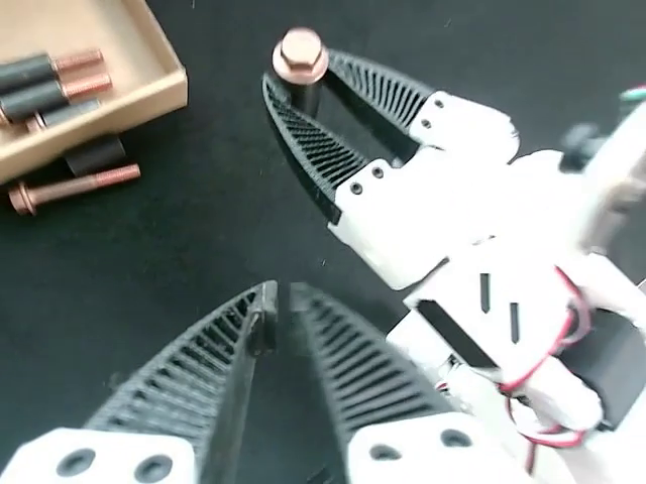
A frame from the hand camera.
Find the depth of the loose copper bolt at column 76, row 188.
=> 29.6 centimeters.
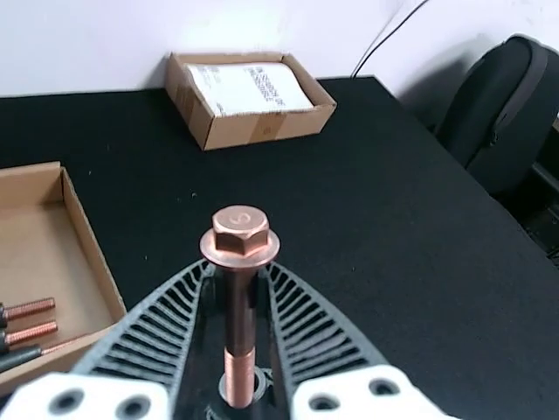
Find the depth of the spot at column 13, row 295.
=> 28.9 centimeters.
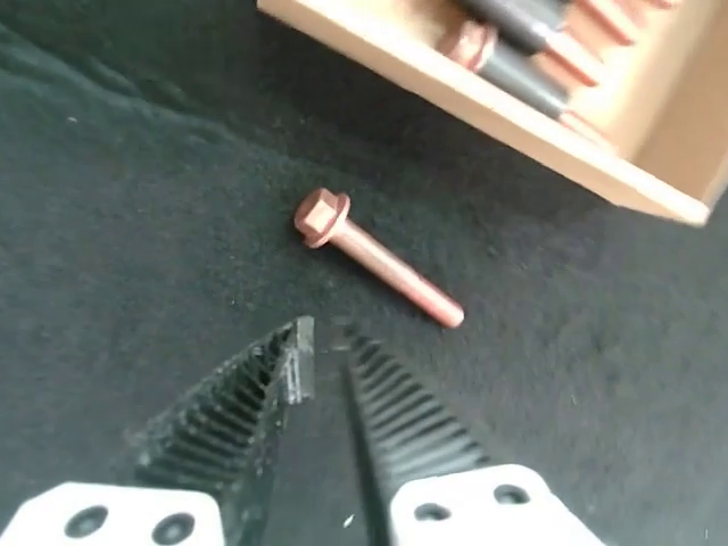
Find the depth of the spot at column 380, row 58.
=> 13.9 centimeters.
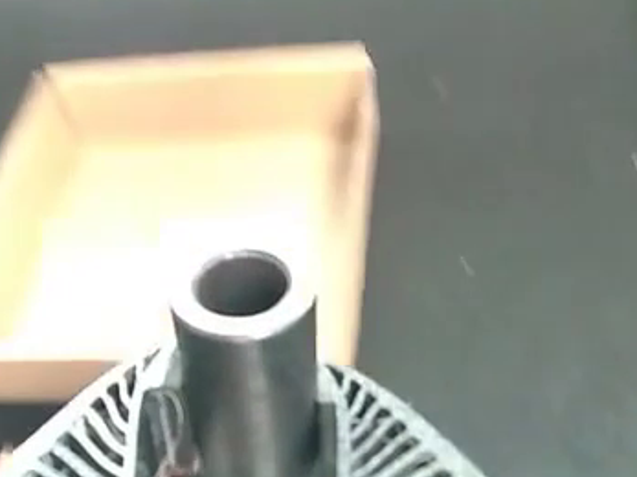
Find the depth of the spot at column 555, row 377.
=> 30.5 centimeters.
